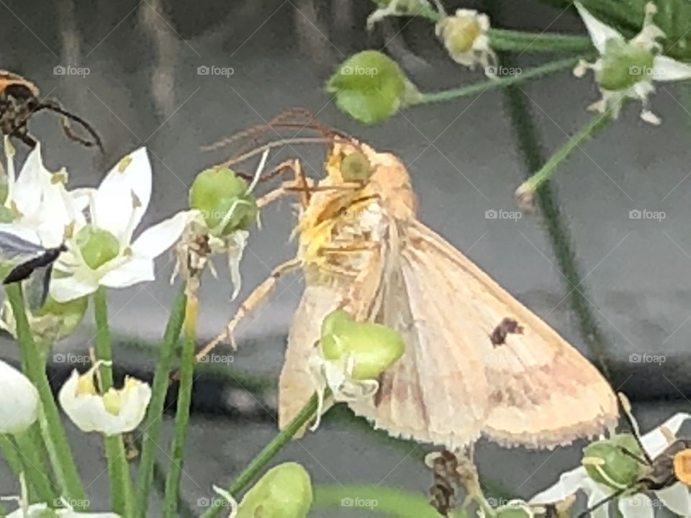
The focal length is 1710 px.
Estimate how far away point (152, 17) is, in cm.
10.8
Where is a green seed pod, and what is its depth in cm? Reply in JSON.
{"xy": [360, 344], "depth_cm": 8.8}
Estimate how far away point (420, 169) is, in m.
0.107
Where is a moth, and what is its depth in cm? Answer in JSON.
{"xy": [434, 321], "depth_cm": 10.4}
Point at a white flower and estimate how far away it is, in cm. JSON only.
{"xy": [114, 234], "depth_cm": 9.4}
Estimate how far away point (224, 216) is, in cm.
9.3
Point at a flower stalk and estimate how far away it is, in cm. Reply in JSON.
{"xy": [48, 404], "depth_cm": 8.9}
